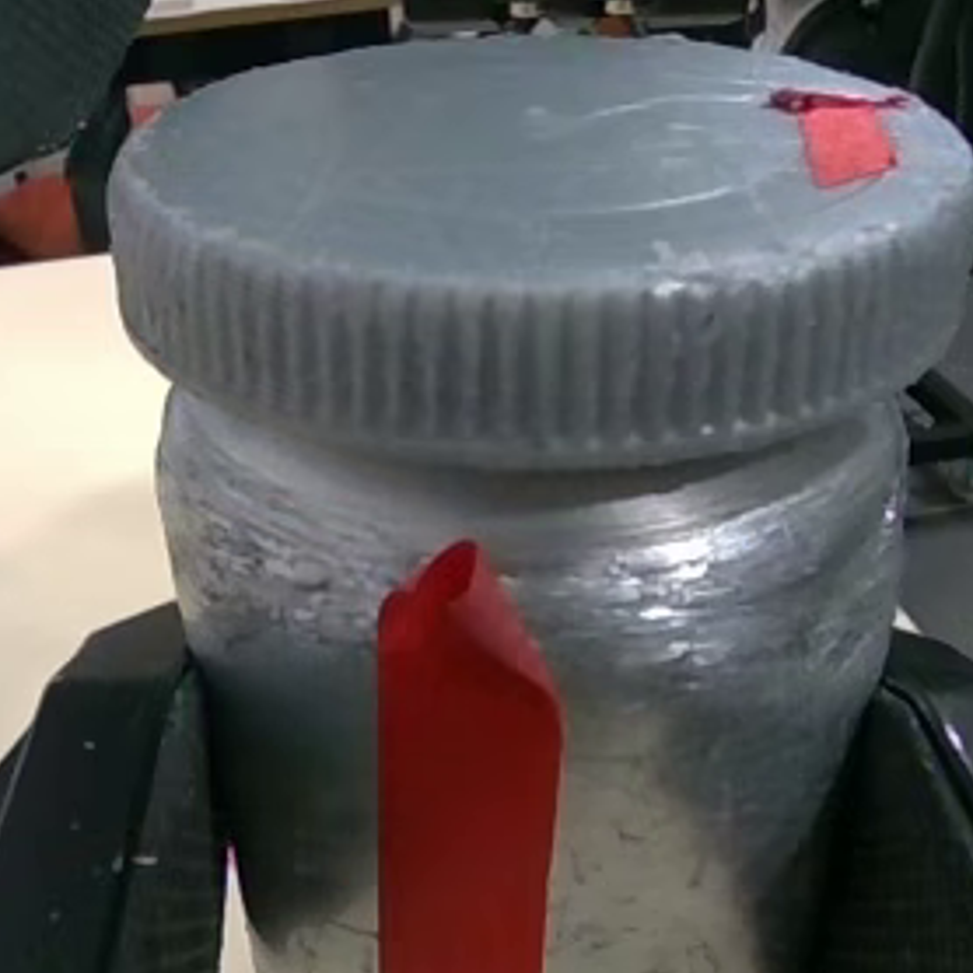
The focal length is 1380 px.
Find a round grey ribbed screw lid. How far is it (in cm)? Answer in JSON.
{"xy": [512, 250], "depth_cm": 6.2}
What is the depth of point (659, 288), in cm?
5.9
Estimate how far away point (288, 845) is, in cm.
8.0
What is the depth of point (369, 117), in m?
0.080
